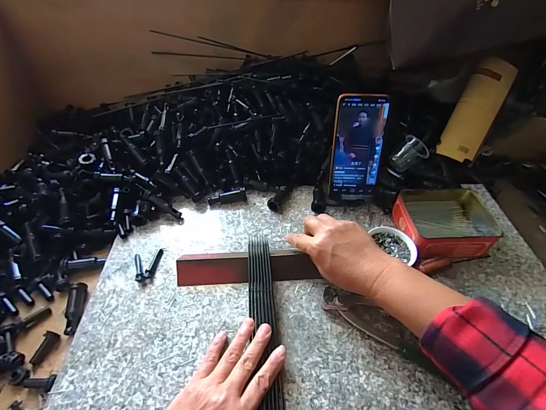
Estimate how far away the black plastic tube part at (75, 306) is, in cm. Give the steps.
Edge pixels: (80, 282), (70, 336)
Real size parallel to the image plane ≈ 7.3 cm
Size in the image = √((80 − 70)² + (336 − 282)²) = 55 px
Focal length ≈ 290 px
Distance = focal length × real size / size in the image = 290 × 7.3 / 55 = 38.5 cm
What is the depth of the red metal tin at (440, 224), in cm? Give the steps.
Edge pixels: (394, 224), (497, 224)
Real size parallel to the image plane ≈ 15.7 cm
Size in the image = 497 − 394 = 103 px
Distance = focal length × real size / size in the image = 290 × 15.7 / 103 = 44.2 cm
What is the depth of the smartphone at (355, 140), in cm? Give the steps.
Edge pixels: (364, 93), (352, 200)
Real size parallel to the image plane ≈ 16.6 cm
Size in the image = √((364 − 352)² + (200 − 93)²) = 108 px
Distance = focal length × real size / size in the image = 290 × 16.6 / 108 = 44.6 cm
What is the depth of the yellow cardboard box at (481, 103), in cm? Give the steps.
Edge pixels: (501, 58), (451, 159)
Real size parallel to the image plane ≈ 22.2 cm
Size in the image = √((501 − 451)² + (159 − 58)²) = 113 px
Distance = focal length × real size / size in the image = 290 × 22.2 / 113 = 57.0 cm
